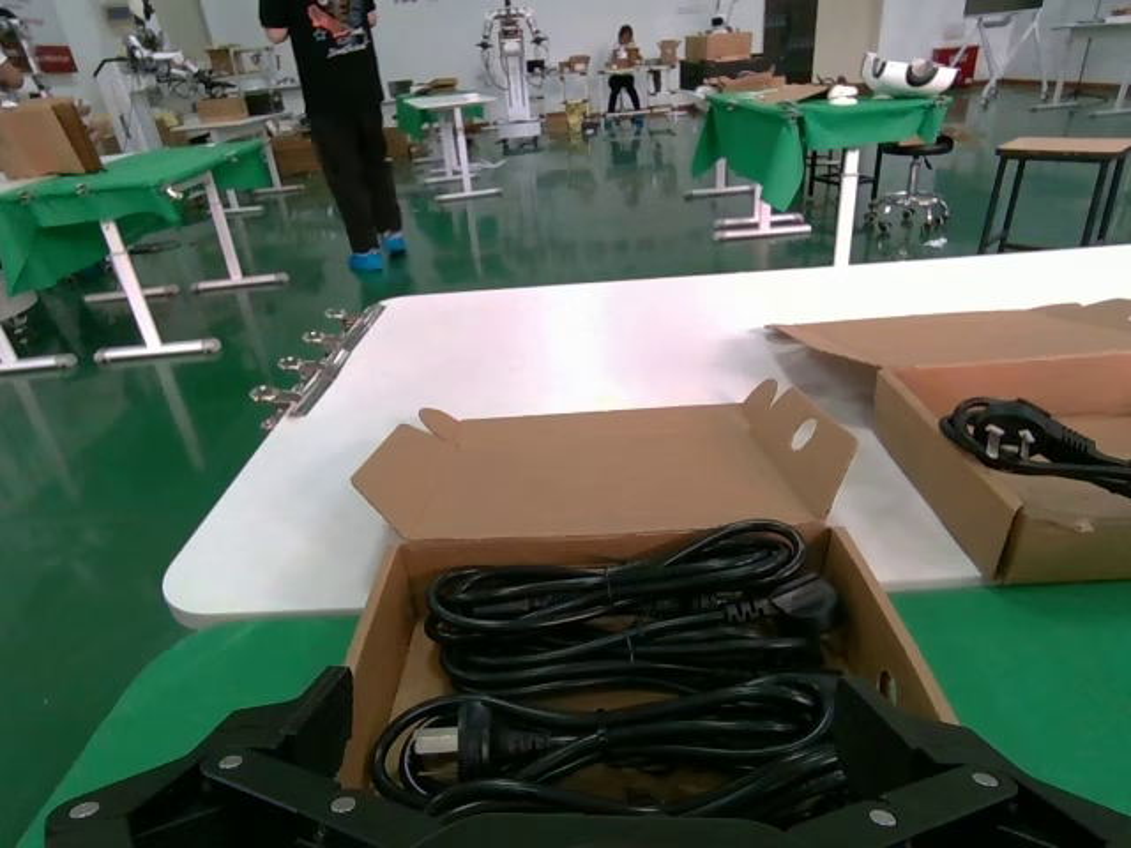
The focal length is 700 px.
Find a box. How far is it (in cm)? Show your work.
Position in the image: (45, 136)
Opposite edges: (45, 100), (51, 174)
Span in the image = √((51 - 45)² + (174 - 100)²) = 74 px
Real span ≈ 25.4 cm
Distance = focal length · real span / span in the image = 700 · 25.4 / 74 = 240.3 cm
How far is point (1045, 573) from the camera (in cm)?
35.4
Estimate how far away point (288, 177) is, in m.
5.825
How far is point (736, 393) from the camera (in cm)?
56.9
